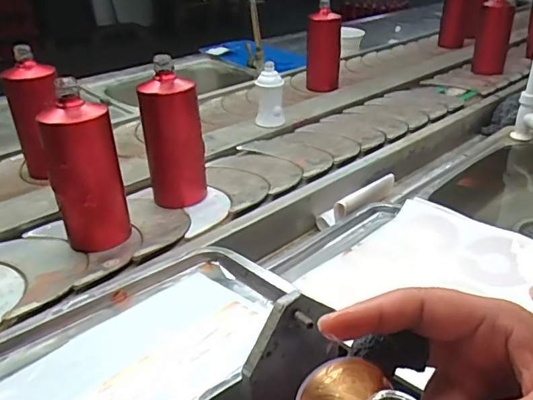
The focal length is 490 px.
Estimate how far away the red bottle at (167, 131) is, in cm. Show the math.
Edge pixels: (161, 53), (185, 208)
Physical size ≈ 23.0 cm
Size in the image = sqrt((185 - 161)^2 + (208 - 53)^2) = 157 px
Depth = focal length * physical size / size in the image = 490 * 23.0 / 157 = 71.8 cm
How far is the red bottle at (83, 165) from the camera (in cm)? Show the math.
Edge pixels: (63, 76), (102, 251)
Physical size ≈ 22.5 cm
Size in the image = sqrt((102 - 63)^2 + (251 - 76)^2) = 179 px
Depth = focal length * physical size / size in the image = 490 * 22.5 / 179 = 61.6 cm
